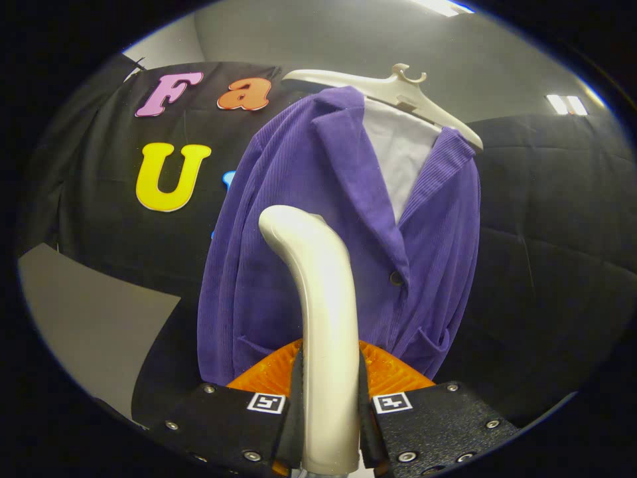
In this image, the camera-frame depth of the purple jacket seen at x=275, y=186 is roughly 222 mm.
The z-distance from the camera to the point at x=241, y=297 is 227 mm.
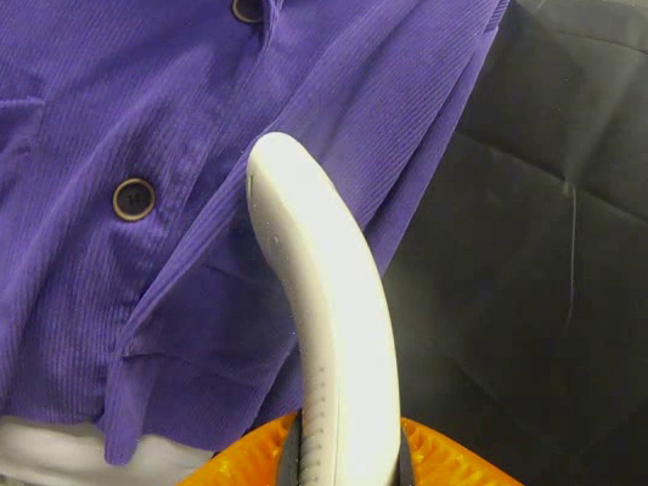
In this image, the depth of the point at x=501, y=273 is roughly 567 mm.
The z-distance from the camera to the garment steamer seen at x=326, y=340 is 119 mm.
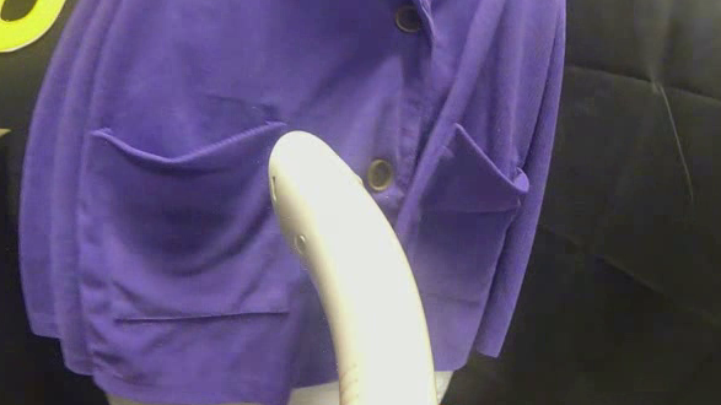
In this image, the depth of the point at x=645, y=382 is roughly 456 mm.
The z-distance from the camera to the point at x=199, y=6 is 153 mm.
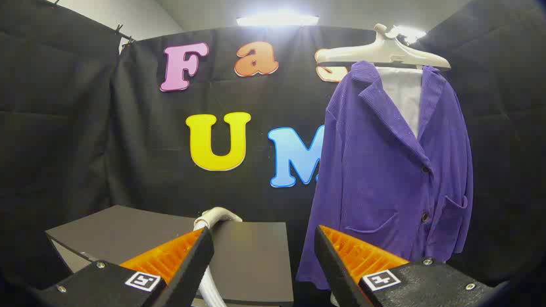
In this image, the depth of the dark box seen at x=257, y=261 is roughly 337 mm.
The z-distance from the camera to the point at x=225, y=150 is 1004 mm.
